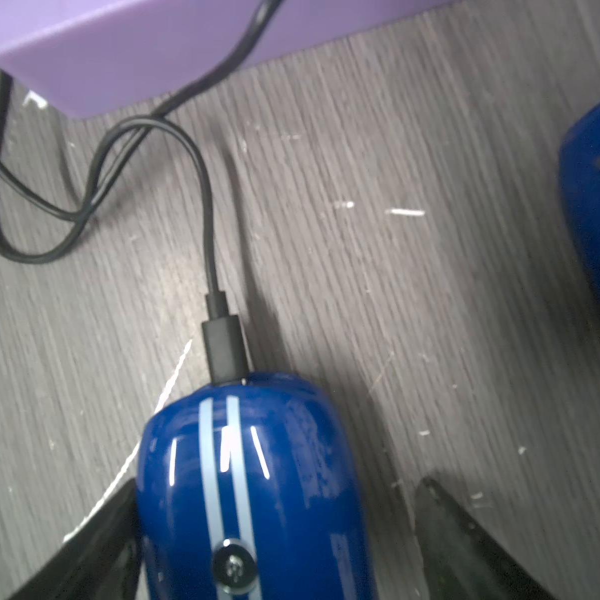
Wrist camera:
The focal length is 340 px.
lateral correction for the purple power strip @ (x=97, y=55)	Left
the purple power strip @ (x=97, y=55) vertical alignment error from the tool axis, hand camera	4in up
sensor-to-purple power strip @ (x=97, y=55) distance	3in
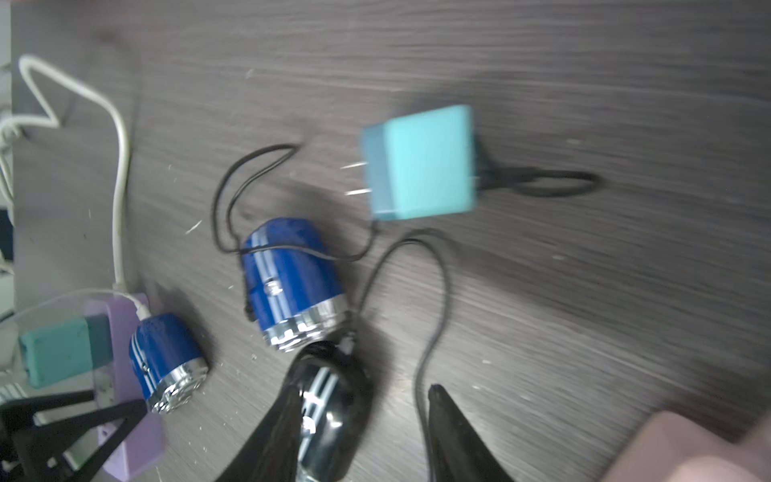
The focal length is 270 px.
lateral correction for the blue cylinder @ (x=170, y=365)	Left
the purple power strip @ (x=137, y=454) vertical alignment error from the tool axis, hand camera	7in down
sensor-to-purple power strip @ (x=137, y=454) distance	10in
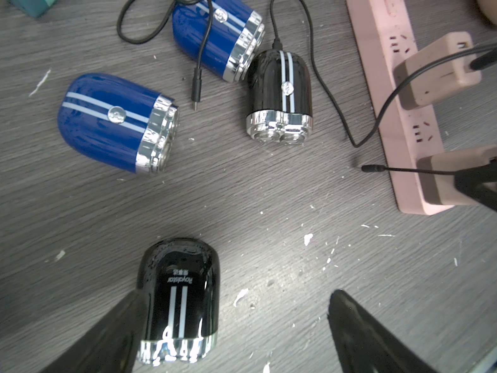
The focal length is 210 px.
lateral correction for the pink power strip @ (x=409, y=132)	Right
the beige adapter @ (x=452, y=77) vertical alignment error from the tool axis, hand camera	3in up
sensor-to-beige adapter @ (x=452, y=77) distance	6in
